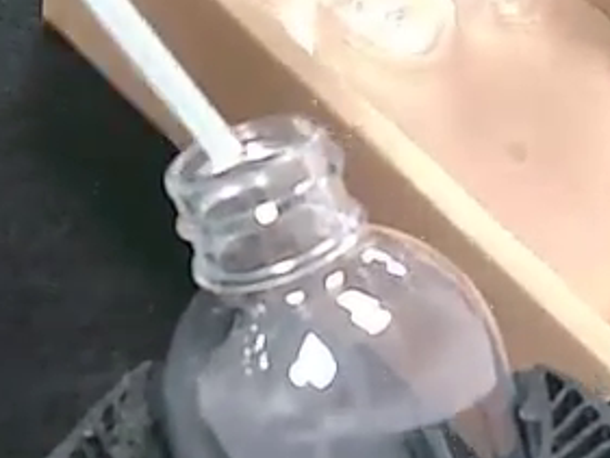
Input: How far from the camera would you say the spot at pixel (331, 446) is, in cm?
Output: ~11.2 cm.
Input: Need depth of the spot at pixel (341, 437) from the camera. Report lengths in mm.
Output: ~112 mm.
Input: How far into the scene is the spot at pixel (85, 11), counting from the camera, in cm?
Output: ~22.6 cm.
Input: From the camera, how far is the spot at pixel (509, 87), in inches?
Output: ~10.7 in.
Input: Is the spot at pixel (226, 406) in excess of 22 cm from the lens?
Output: No.
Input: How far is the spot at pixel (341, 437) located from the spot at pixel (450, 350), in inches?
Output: ~0.6 in.
